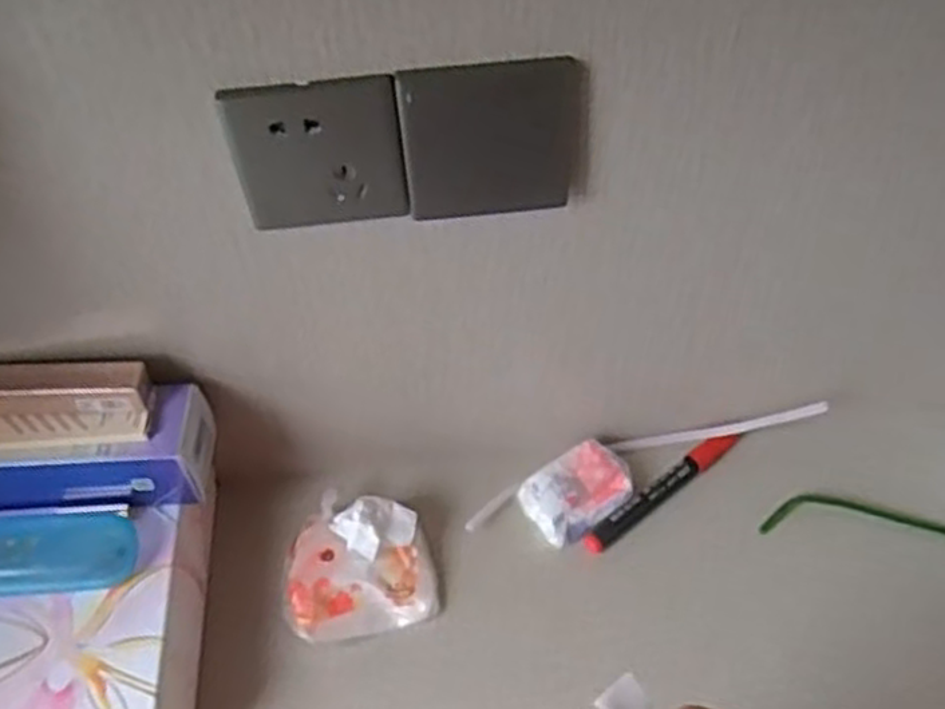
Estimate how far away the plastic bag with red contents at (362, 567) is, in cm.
63.7
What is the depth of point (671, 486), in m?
0.66
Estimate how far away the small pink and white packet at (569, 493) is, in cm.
66.8
